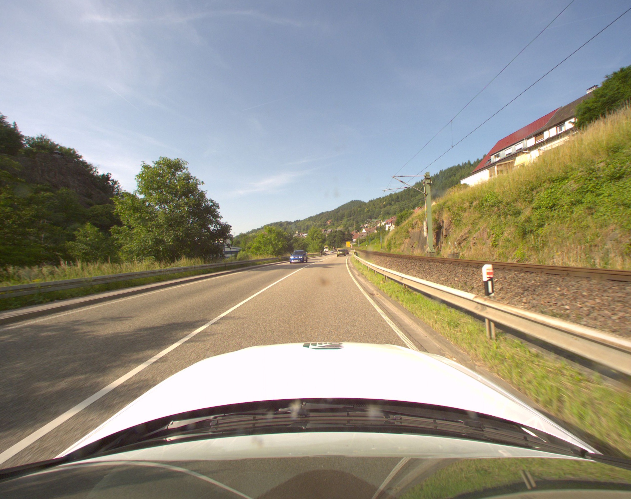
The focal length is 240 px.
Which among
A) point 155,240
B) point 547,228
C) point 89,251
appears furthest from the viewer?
point 89,251

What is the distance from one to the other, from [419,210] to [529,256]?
61.1 ft

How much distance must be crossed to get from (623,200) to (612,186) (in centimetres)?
85

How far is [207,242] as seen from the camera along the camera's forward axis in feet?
61.4

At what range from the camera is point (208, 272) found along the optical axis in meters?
16.4

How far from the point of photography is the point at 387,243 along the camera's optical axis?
45.7 metres

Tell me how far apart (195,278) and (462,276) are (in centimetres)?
1178

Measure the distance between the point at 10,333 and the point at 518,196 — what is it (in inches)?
750

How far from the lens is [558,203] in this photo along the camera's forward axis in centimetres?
1057

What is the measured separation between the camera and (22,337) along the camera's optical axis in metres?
4.27

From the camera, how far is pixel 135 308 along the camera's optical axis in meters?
6.25

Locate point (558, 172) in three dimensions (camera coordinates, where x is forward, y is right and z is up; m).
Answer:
(11.22, 11.37, 3.54)

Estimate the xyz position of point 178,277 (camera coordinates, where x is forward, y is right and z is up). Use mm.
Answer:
(13346, -7490, -1487)

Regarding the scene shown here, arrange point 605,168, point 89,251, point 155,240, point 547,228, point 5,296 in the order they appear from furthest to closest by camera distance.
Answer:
point 89,251 > point 155,240 > point 547,228 > point 605,168 > point 5,296

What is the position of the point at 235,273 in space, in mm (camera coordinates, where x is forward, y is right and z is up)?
(15187, -4956, -1507)

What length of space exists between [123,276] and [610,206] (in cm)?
1911

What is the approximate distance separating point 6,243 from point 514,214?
33318 millimetres

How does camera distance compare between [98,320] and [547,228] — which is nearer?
[98,320]

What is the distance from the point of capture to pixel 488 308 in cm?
360

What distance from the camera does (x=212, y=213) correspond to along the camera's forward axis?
60.9ft

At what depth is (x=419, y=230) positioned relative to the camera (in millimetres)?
27745

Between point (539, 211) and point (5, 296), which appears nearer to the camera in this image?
point (5, 296)

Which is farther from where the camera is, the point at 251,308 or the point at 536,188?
the point at 536,188
